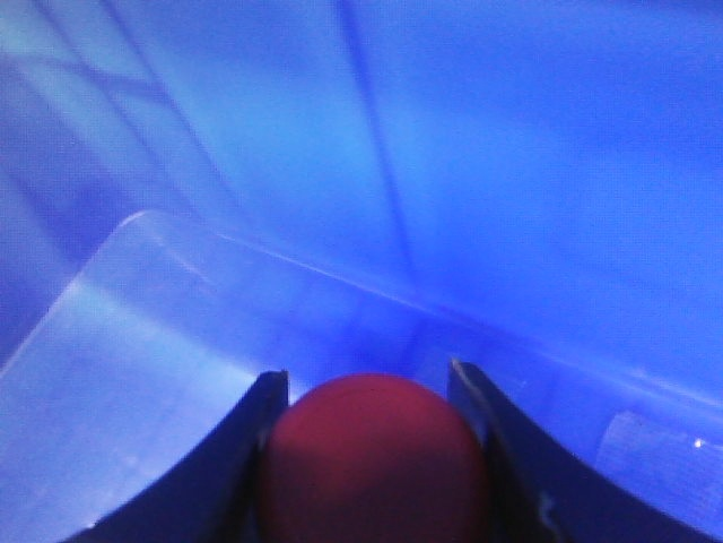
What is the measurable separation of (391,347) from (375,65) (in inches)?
3.85

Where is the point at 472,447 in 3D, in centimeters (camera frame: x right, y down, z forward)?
(1.9, 3.4, 10.0)

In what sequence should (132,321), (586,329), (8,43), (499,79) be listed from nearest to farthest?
(499,79), (586,329), (8,43), (132,321)

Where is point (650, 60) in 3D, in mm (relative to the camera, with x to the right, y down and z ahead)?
(33, -23, 66)

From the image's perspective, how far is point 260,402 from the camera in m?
0.103

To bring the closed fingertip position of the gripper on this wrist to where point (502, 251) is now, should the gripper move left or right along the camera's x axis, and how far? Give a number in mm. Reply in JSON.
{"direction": "right", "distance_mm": 28}

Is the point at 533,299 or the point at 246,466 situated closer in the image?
the point at 246,466

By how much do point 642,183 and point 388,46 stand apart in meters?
0.043

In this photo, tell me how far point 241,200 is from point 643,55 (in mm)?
124

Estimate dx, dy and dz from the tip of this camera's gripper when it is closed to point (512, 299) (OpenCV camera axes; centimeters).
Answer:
(3.5, -2.2, 1.8)

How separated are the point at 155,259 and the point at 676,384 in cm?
16.8

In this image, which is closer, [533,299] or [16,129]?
[533,299]

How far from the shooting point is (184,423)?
170 millimetres

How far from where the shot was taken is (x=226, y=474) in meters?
0.083

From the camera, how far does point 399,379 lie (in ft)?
0.364

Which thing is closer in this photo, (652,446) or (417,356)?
(652,446)

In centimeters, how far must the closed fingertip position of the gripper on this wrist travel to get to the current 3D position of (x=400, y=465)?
2.1

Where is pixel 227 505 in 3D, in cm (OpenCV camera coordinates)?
(-2.1, 3.7, 8.4)

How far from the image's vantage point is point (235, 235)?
7.67 inches

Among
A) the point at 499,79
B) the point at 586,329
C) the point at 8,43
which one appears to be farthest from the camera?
the point at 8,43

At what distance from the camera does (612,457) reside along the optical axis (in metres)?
0.140

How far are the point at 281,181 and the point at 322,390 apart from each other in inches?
2.30

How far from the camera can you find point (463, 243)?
124mm

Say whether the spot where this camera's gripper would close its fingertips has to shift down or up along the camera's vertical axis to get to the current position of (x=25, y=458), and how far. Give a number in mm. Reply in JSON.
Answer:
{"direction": "down", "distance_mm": 31}

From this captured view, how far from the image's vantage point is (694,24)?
60 mm

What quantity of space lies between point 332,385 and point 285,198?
2.35 inches

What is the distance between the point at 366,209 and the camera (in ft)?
0.437
